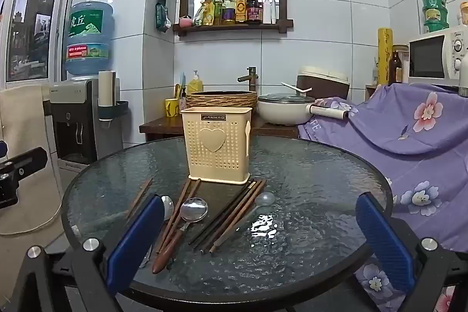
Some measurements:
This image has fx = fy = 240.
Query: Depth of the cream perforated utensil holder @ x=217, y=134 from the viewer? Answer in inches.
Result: ~18.9 in
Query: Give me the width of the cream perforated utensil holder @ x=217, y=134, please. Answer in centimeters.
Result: ~13.8 cm
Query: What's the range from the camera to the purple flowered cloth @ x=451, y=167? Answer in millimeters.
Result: ~518 mm
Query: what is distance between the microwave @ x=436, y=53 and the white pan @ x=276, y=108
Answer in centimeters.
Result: ~79.3 cm
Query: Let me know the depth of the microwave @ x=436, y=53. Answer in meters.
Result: ~0.782 m
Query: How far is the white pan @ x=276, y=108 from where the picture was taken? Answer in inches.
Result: ~42.3 in
